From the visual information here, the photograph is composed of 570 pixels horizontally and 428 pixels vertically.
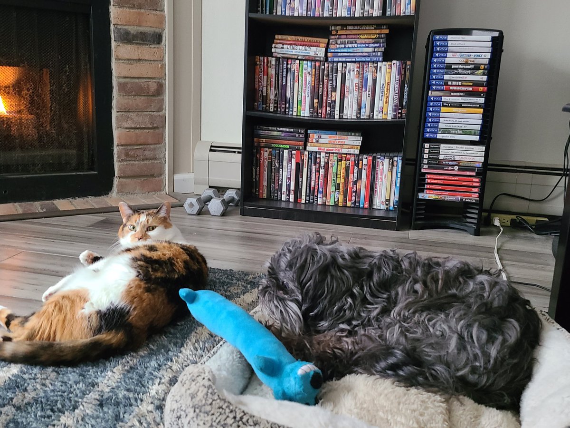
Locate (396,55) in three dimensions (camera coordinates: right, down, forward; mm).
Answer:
(558, -790, 2508)

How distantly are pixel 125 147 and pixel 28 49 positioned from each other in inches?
24.7

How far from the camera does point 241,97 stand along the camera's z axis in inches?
110

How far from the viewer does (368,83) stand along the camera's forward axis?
93.6 inches

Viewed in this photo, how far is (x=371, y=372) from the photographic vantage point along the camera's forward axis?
0.94m

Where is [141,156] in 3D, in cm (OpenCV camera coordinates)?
(-77, -31, 271)

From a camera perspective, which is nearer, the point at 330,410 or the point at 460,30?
the point at 330,410

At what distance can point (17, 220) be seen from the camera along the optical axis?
220cm

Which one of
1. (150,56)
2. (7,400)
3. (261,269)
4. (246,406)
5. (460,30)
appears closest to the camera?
(246,406)

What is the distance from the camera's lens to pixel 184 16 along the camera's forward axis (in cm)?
269

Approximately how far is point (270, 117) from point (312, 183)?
0.39 m

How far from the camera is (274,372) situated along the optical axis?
34.7 inches

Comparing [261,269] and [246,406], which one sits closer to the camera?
[246,406]

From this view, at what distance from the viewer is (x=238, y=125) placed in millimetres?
2850

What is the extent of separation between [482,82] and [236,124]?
1.31 m

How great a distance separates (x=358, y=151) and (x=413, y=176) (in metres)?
0.35

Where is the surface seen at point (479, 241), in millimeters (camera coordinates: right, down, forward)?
(856, 122, 2213)

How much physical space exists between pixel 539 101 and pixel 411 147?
66 cm

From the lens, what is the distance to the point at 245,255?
1.90 meters

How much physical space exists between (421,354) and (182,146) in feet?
7.11

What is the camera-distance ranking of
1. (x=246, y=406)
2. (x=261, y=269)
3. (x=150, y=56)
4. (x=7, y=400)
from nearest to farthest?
(x=246, y=406), (x=7, y=400), (x=261, y=269), (x=150, y=56)

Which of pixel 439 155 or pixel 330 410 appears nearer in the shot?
pixel 330 410

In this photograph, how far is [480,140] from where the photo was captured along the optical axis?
2.29 meters
